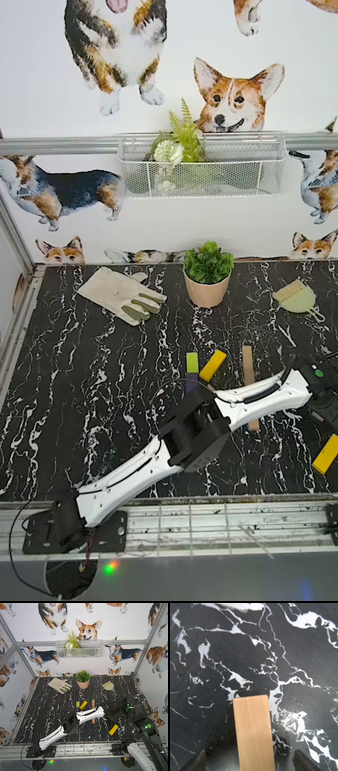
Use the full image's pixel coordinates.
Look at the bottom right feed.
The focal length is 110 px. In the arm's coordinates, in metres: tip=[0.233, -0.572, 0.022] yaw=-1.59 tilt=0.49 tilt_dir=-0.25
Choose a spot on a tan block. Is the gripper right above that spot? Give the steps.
Tan block: at (254, 735)
Spot straight below the gripper: (251, 756)
Offset right in the image ≈ 0.001 m
Offset up in the image ≈ 0.021 m
Image right, in the arm's axes = (cos(yaw), sin(yaw)) = (cos(-1.59), sin(-1.59)) = (-0.019, -1.000)
Image up, in the arm's axes = (-sin(yaw), cos(yaw)) = (1.000, -0.019)
Move = offset right · image right + offset up · image up = 0.001 · (-0.019, -1.000) + 0.021 · (1.000, -0.019) = (0.021, -0.001) m
Target = tip + move = (0.233, -0.572) + (0.021, -0.001) = (0.254, -0.573) m
Distance to move = √(0.021² + (-0.001)²) = 0.021 m
Lined up (within 0.02 m)? 0.021 ≥ 0.02, so no
